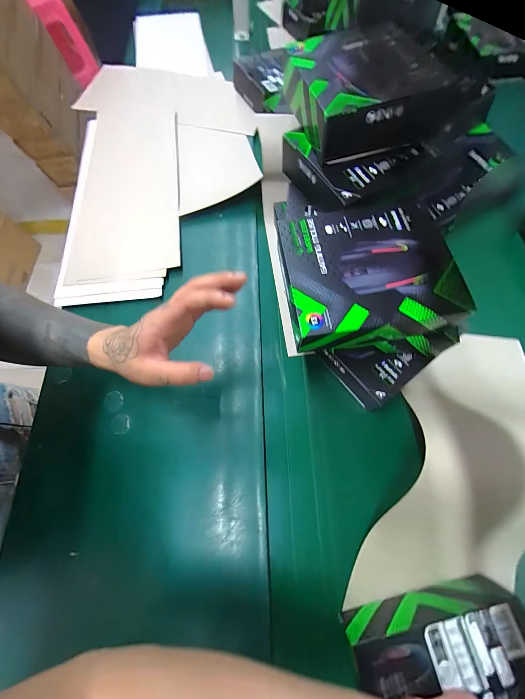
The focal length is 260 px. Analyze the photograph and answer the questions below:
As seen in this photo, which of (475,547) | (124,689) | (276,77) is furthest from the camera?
(276,77)

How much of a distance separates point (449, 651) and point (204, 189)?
3.683 feet

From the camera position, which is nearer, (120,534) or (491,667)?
(491,667)

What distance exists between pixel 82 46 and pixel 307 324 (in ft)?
7.437

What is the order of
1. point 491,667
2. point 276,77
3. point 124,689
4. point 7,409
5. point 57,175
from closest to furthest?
point 124,689 < point 491,667 < point 7,409 < point 276,77 < point 57,175

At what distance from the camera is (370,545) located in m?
0.360

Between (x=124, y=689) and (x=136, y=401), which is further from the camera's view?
(x=136, y=401)

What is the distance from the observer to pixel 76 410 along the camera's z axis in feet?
1.313

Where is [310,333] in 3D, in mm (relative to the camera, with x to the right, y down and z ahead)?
(50, -17, 270)

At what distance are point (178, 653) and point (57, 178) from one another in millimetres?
1759

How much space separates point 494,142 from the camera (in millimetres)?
398

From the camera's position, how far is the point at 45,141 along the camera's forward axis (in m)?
1.159

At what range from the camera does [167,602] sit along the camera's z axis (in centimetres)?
32.0

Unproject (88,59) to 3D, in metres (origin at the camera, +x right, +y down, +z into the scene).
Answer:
(-0.995, -1.655, 1.495)

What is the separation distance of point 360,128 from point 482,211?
297 mm

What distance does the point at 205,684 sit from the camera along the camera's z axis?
0.200m

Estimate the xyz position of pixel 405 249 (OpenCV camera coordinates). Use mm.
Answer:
(160, -112, 293)

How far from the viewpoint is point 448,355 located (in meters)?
0.412

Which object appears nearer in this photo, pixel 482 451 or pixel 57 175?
pixel 482 451

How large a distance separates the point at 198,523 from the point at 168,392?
7.20 inches

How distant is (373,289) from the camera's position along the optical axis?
0.282 meters

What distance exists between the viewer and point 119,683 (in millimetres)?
192

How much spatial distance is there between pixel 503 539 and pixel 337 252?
1.281ft
